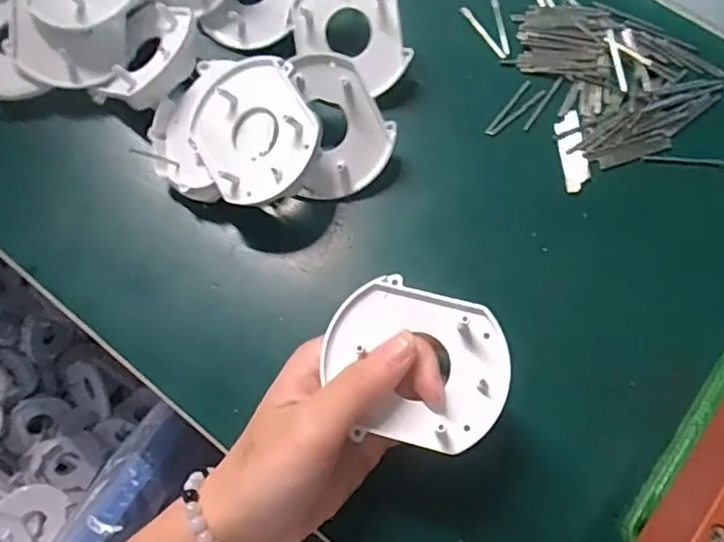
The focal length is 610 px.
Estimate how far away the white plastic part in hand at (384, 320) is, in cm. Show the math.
Opposite edges: (325, 333), (506, 399)
Actual span ≈ 7.4 cm
Apparent span = sqrt((506 - 325)^2 + (399 - 333)^2) = 193 px
Depth = focal length * actual span / apparent span = 610 * 7.4 / 193 = 23.4 cm
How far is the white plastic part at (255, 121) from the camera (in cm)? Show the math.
Opposite edges: (220, 74), (286, 195)
Actual span ≈ 6.6 cm
Apparent span = sqrt((286 - 220)^2 + (195 - 74)^2) = 138 px
Depth = focal length * actual span / apparent span = 610 * 6.6 / 138 = 29.2 cm
